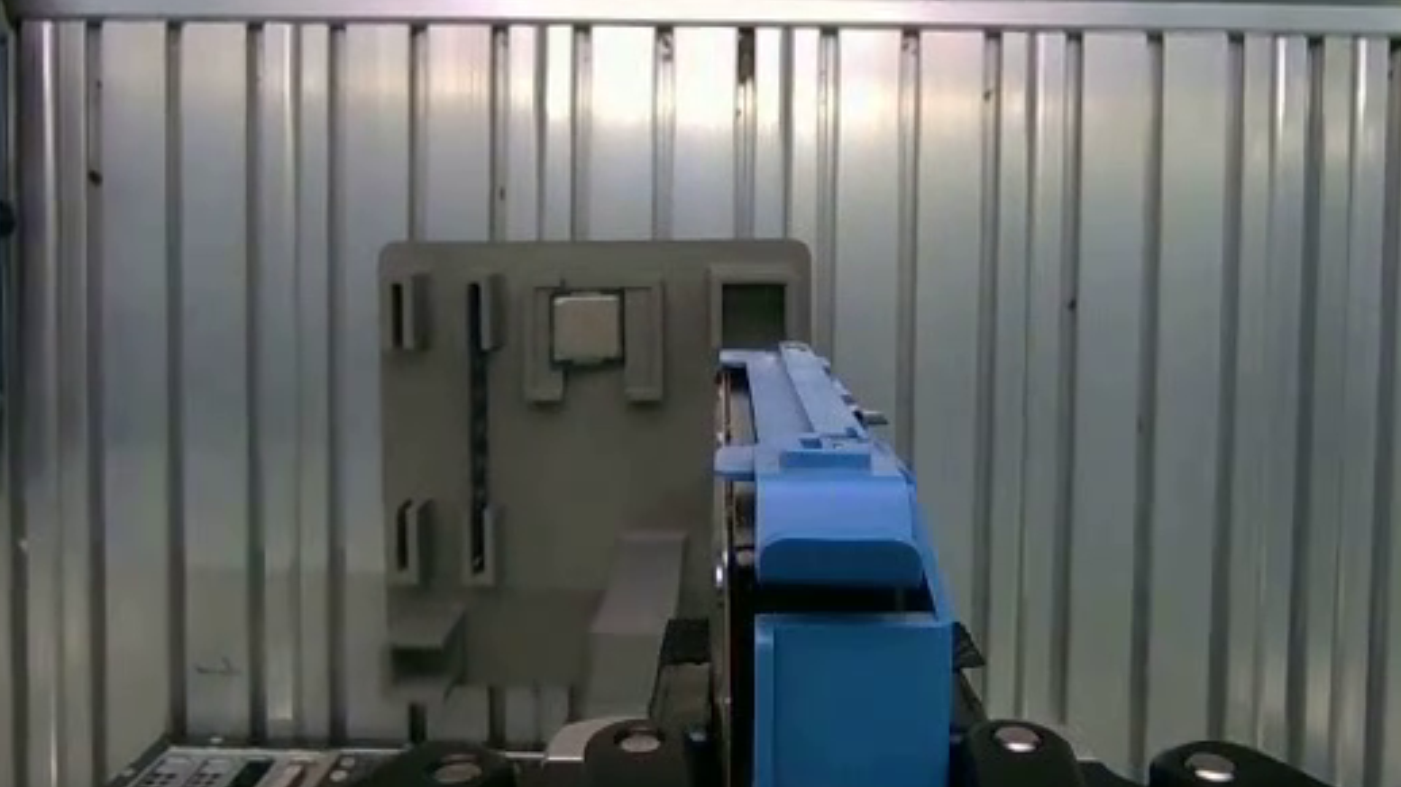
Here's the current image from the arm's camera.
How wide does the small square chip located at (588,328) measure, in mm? 32 millimetres
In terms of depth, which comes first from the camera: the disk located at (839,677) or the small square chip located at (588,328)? the disk
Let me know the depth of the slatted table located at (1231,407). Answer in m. 0.529 metres
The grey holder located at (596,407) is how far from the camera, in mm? 517 millimetres
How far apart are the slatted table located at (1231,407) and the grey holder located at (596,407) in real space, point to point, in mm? 313 millimetres
